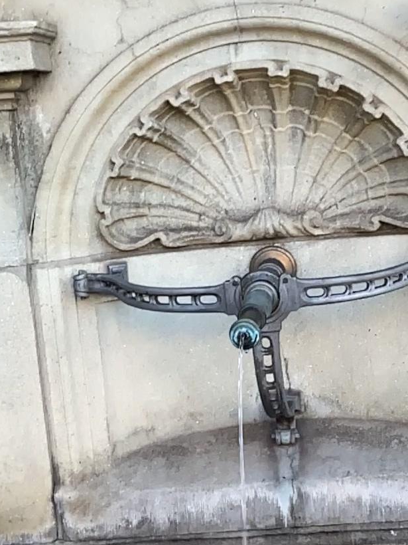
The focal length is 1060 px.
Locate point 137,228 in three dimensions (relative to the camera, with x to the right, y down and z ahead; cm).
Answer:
(-13, -9, 212)

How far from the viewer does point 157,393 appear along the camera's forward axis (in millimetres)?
2160

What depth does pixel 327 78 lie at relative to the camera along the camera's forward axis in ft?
6.45

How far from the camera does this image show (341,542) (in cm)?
206

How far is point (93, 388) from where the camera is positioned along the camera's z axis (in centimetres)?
213

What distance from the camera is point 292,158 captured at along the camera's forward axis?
2082 millimetres

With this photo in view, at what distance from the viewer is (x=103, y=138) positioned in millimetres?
2039

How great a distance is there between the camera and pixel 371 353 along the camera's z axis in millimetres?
2105

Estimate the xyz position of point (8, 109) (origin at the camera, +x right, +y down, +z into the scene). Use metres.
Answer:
(-0.36, -0.31, 2.02)

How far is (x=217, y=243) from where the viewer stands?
2133 millimetres

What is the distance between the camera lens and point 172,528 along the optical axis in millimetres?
2109

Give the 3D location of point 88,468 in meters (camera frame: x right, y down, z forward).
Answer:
(-0.23, 0.39, 2.15)

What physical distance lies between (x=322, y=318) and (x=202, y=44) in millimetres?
591
